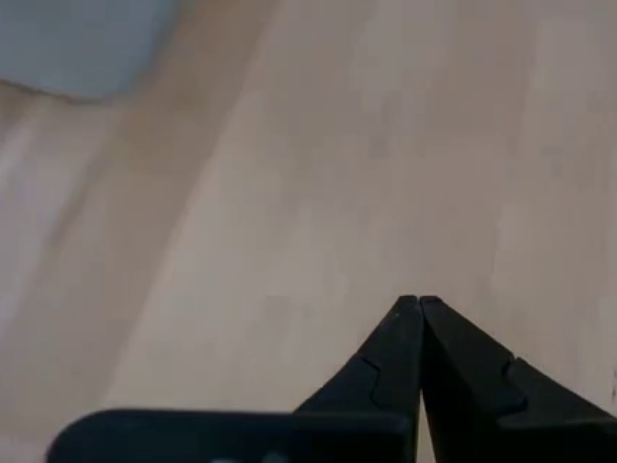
the spot at pixel (537,385) vs the spot at pixel (547,222) closest	The spot at pixel (537,385)
the spot at pixel (37,229) camera distance	8.6 inches
range to the spot at pixel (96,323)	8.0 inches
the spot at pixel (547,222) / the spot at pixel (37,229) distance	9.1 inches
the spot at pixel (126,30) z distance from camera	8.7 inches
Euclidean the spot at pixel (599,209)–the spot at pixel (469,240)	2.6 inches
depth of the spot at pixel (469,240)	8.0 inches
distance camera to the spot at pixel (599,209)	8.0 inches
